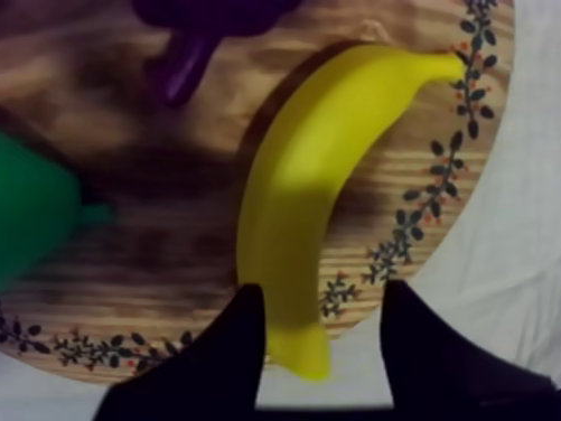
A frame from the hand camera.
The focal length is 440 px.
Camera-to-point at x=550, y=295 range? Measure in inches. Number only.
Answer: 9.8
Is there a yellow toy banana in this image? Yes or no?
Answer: yes
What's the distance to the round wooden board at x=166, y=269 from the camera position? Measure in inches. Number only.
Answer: 7.4
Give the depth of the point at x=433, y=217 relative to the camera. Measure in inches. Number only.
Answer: 7.9
